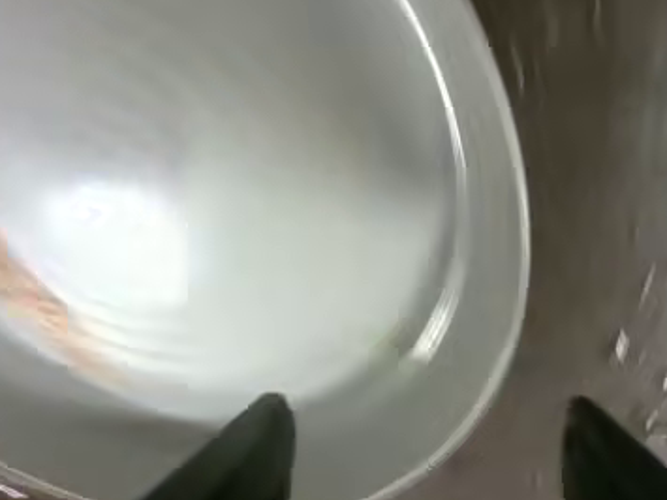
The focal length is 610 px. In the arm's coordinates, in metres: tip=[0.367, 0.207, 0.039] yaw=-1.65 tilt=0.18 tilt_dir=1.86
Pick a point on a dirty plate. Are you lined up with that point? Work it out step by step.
Dirty plate: at (149, 149)
Spot straight below the gripper: (456, 275)
Error right in the image ≈ -0.068 m
Error up in the image ≈ 0.024 m
Image right, in the arm's axes = (cos(yaw), sin(yaw)) = (cos(-1.65), sin(-1.65)) = (-0.079, -0.997)
Image up, in the arm's axes = (-sin(yaw), cos(yaw)) = (0.997, -0.079)
Move = error right × image right + error up × image up = -0.068 × (-0.079, -0.997) + 0.024 × (0.997, -0.079) = (0.029, 0.066) m
Goal = tip + move = (0.367, 0.207) + (0.029, 0.066) = (0.396, 0.273) m
Length of the move = √(0.029² + 0.066²) = 0.072 m
Lined up (within 0.02 m)? 0.072 ≥ 0.02, so no
